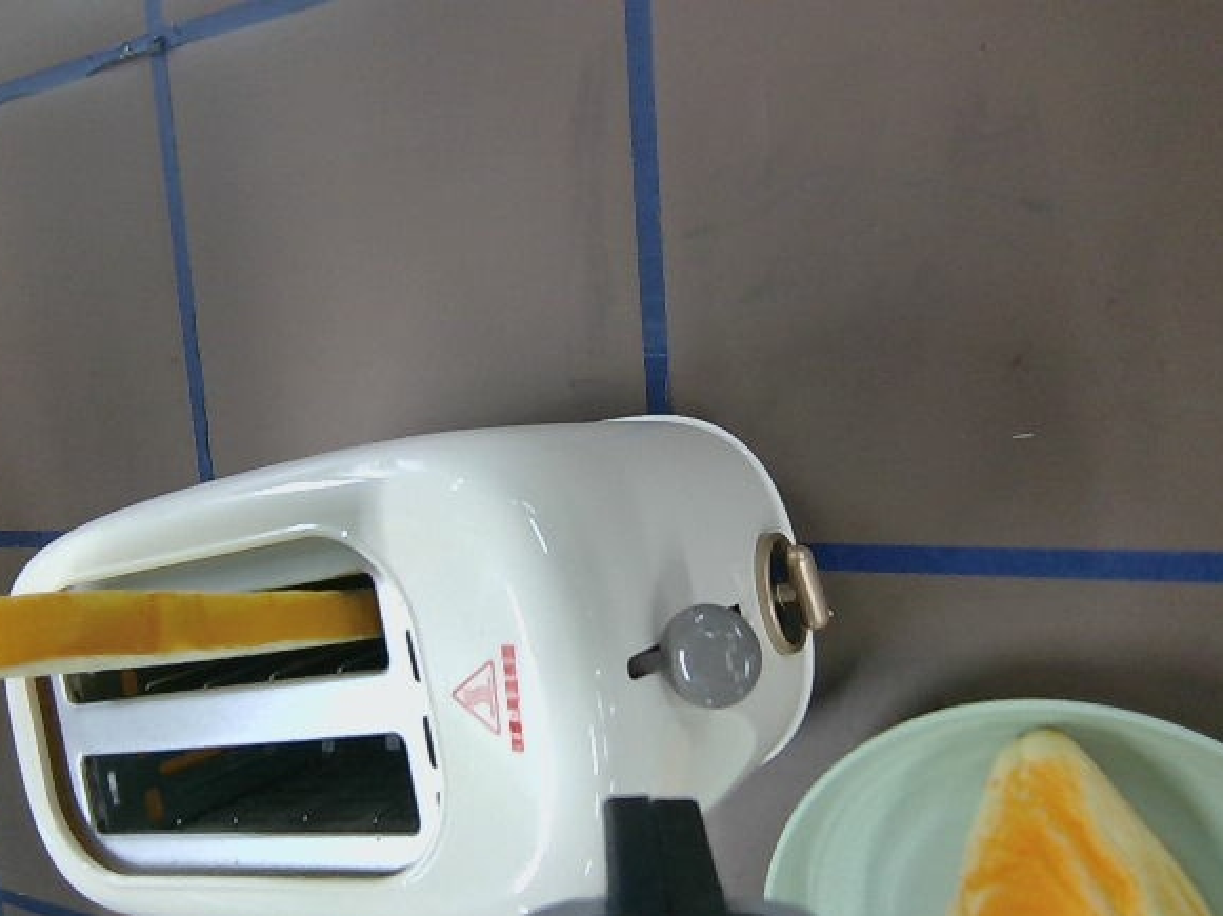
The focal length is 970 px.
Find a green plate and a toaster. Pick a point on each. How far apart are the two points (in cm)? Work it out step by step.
Green plate: at (872, 847), depth: about 35.8 cm
Toaster: at (596, 590), depth: about 21.9 cm
Difference in the image plane: about 14.9 cm
Depth difference = 35.8 - 21.9 = 13.9 cm
Distance = sqrt(difference in the image plane^2 + depth difference^2) = sqrt(14.9^2 + 13.9^2) = 20.4 cm
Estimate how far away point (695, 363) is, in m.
0.36
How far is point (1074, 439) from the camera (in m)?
0.31
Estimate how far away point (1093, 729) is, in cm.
30.9
